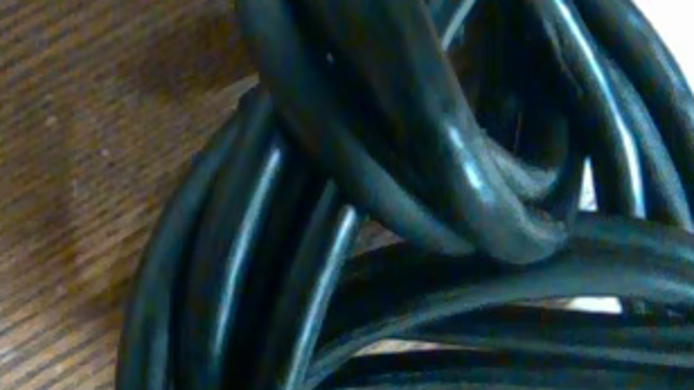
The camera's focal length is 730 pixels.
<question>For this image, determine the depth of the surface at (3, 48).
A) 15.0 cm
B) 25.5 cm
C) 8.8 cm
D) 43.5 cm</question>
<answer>C) 8.8 cm</answer>
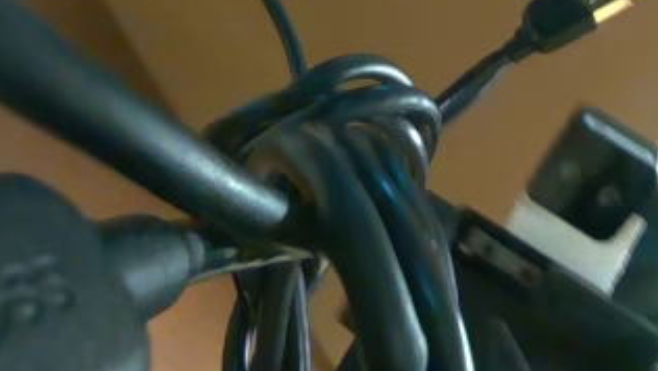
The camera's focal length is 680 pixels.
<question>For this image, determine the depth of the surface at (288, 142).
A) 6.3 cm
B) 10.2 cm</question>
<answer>B) 10.2 cm</answer>
